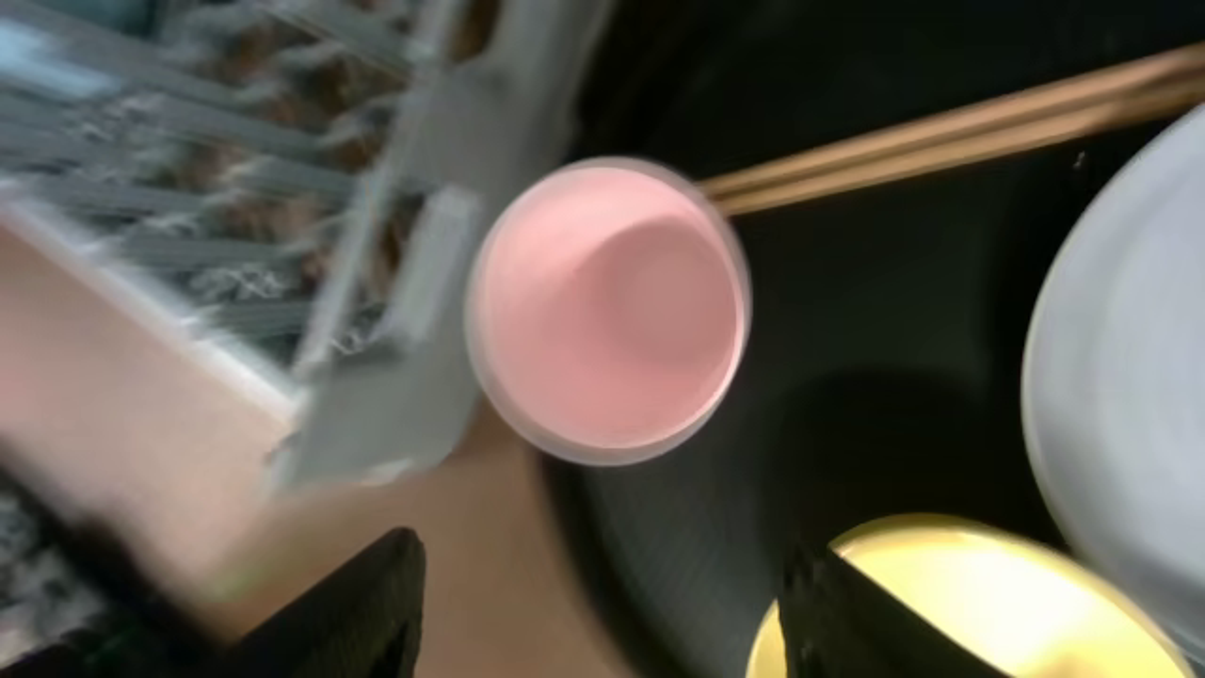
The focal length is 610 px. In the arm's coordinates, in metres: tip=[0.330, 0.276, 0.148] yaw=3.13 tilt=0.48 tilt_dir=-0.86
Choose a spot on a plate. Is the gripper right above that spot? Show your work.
Plate: pixel (1121, 358)
Where the gripper would land: (727, 399)
Offset right in the picture ~ 0.125 m
Offset up in the picture ~ 0.021 m
Picture right, in the arm's axes = (cos(yaw), sin(yaw)) = (cos(3.13), sin(3.13)) = (-1.000, 0.012)
Picture up, in the arm's axes = (-sin(yaw), cos(yaw)) = (-0.012, -1.000)
Move = offset right * picture right + offset up * picture up = 0.125 * (-1.000, 0.012) + 0.021 * (-0.012, -1.000) = (-0.125, -0.019) m
Goal = tip + move = (0.330, 0.276) + (-0.125, -0.019) = (0.205, 0.257) m
Distance to move = sqrt((-0.125)**2 + (-0.019)**2) = 0.126 m
Lined up (within 0.02 m)? 0.126 >= 0.02, so no
